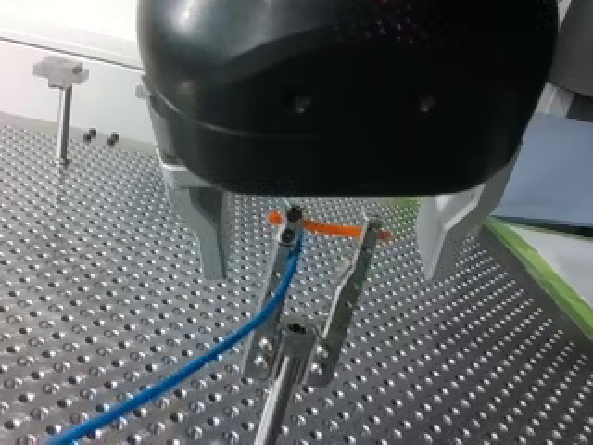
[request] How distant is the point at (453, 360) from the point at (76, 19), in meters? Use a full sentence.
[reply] The distance of the point at (76, 19) from the point at (453, 360) is about 1.05 meters.
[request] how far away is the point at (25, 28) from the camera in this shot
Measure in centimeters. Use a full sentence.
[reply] From where the picture was taken, the point at (25, 28) is about 115 centimeters away.
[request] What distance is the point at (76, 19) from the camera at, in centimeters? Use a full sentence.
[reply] The point at (76, 19) appears at a camera distance of 115 centimeters.
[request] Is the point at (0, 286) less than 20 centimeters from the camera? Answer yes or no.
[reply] no
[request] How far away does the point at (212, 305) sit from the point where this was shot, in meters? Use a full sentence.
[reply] The range from the camera to the point at (212, 305) is 0.43 meters.
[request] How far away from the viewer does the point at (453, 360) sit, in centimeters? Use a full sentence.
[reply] The estimated depth of the point at (453, 360) from the camera is 44 centimeters.
